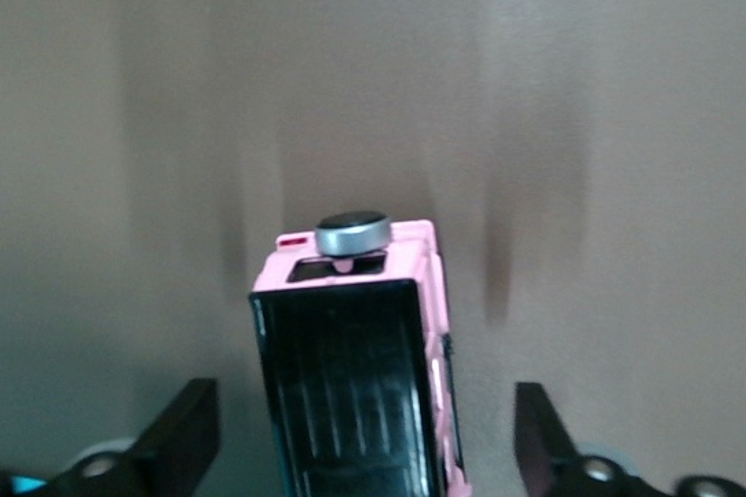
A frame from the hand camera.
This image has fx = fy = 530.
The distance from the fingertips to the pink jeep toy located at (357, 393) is 3.8 centimetres.
